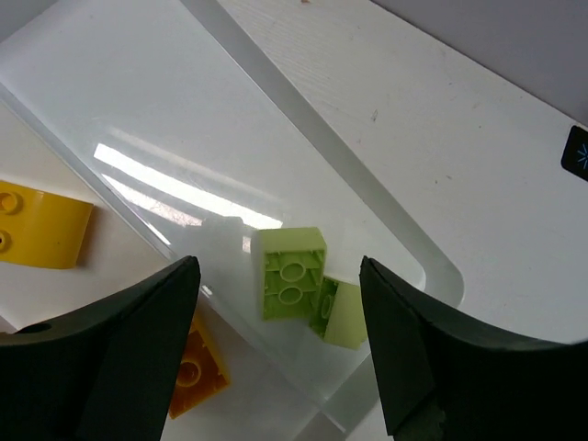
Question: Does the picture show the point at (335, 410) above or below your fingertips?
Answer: Below

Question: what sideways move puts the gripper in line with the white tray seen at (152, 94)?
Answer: Left: 7.1 cm

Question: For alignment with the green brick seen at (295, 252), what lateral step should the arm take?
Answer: Right: 0.7 cm

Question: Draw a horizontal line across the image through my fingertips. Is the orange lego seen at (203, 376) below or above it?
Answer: Below

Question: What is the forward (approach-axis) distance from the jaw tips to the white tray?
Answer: 9.5 cm

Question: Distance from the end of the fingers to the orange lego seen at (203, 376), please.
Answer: 7.2 cm

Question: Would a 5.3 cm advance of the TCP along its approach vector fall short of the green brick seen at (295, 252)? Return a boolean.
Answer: False

